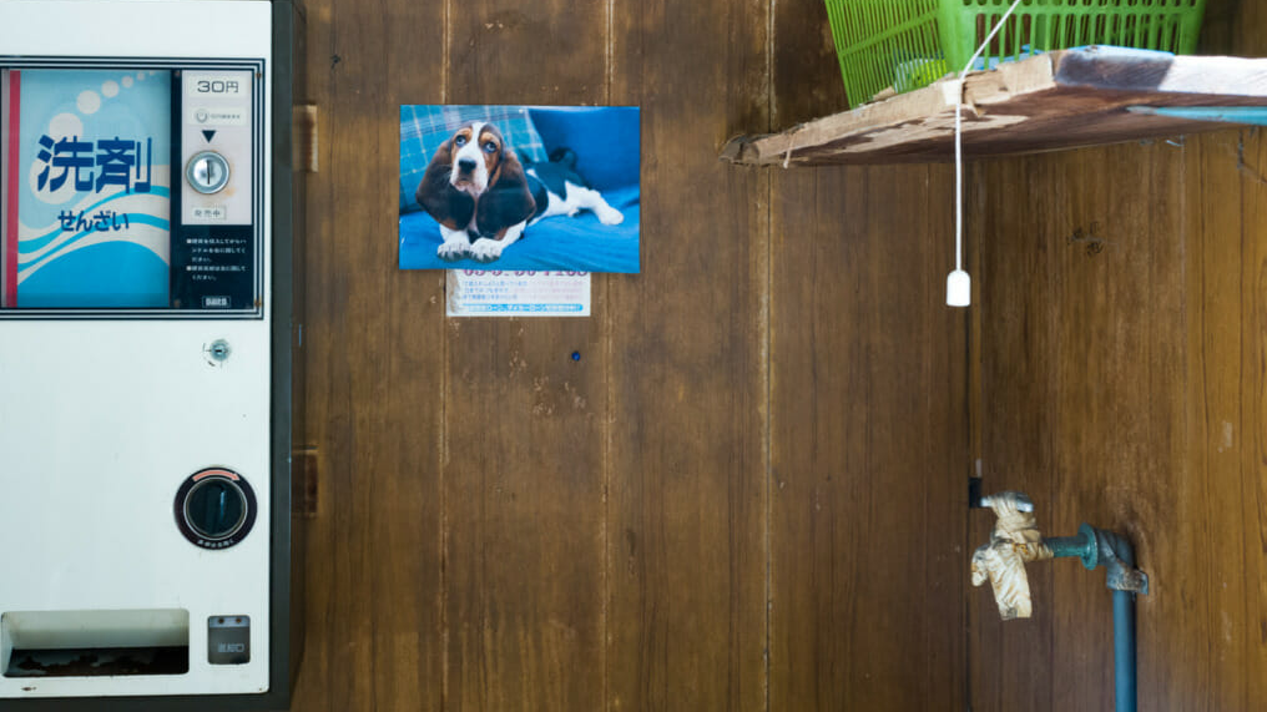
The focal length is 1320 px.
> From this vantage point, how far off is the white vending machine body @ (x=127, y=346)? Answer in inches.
53.0 in
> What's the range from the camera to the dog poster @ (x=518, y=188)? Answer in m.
1.547 m
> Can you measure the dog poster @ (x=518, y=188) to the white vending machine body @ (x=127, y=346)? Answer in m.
0.469 m
